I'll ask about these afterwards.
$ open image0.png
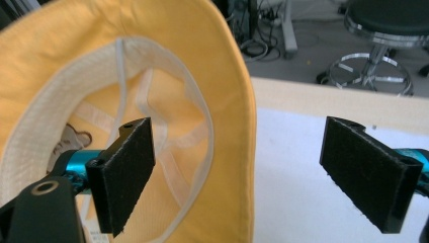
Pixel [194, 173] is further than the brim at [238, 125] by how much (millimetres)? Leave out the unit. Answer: 93
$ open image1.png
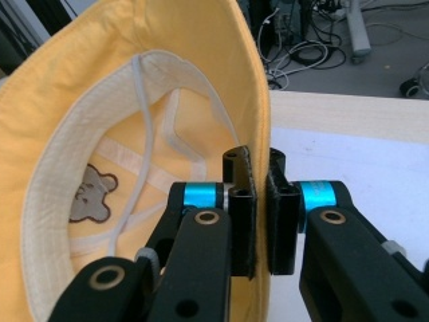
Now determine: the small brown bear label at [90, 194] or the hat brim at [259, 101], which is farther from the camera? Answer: small brown bear label
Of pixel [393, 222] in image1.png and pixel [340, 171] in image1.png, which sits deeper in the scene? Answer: pixel [340, 171] in image1.png
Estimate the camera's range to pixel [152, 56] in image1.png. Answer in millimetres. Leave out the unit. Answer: 186
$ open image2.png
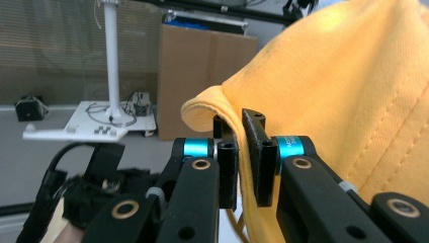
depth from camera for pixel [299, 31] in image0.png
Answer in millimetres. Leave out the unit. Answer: 1649
